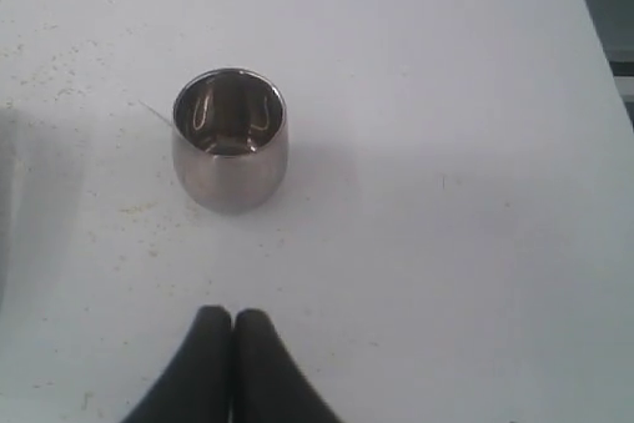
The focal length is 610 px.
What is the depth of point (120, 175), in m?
0.43
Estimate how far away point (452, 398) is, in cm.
35.0
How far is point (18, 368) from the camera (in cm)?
36.7
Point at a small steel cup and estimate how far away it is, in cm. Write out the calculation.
Position in the image: (230, 115)
Endpoints: (230, 69), (230, 213)
Apparent size = 213 - 69 = 144 px
True size ~ 9.3 cm
Depth = focal length * true size / apparent size = 610 * 9.3 / 144 = 39.4 cm
